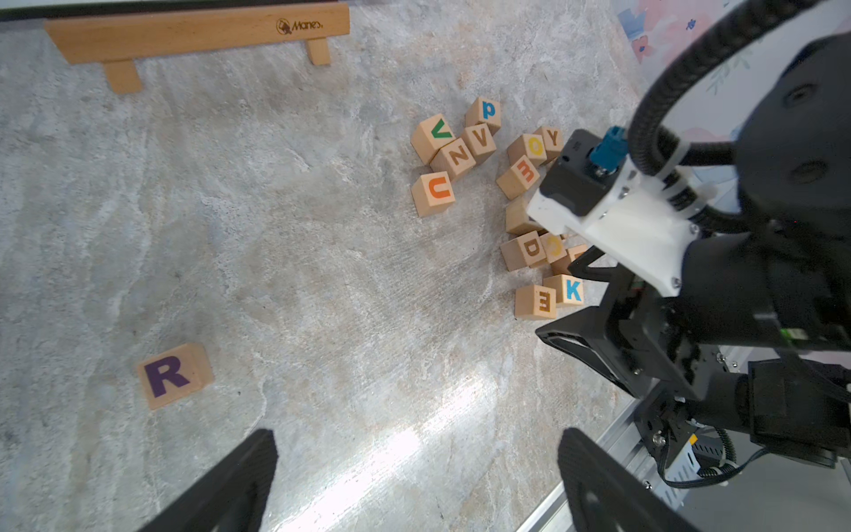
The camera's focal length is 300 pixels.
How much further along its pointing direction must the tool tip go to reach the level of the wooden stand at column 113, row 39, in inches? 6.6 in.
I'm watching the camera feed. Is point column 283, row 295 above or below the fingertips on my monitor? Above.
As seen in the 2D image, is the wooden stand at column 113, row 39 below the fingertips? No.
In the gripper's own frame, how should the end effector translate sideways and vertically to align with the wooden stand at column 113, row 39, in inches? Left 7.6 in and up 5.0 in.
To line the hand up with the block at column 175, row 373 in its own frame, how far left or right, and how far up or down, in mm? Left 155 mm and down 52 mm.
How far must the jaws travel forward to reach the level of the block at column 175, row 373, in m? 0.079 m.
